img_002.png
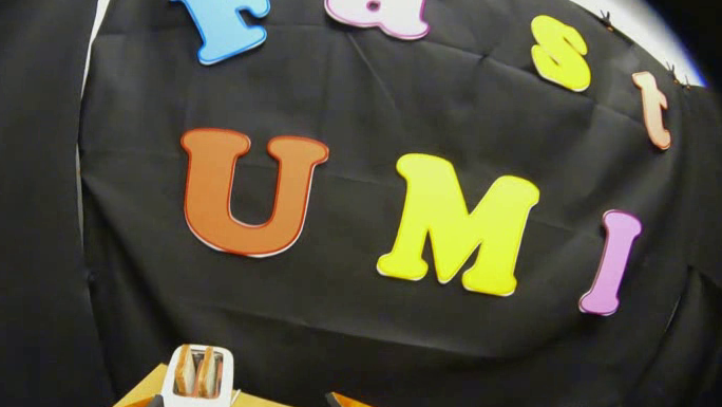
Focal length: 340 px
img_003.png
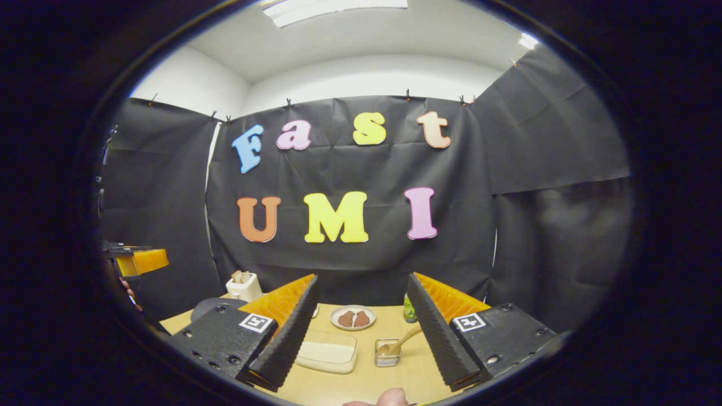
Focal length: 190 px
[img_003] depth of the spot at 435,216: 96.1 centimetres
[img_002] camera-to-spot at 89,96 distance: 58.1 centimetres
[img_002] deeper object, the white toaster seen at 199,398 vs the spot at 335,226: The spot at 335,226
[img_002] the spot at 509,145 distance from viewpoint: 67.2 centimetres
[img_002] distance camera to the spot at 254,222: 67.0 centimetres
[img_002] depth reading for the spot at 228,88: 64.0 centimetres
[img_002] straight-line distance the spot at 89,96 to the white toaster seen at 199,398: 79.1 centimetres
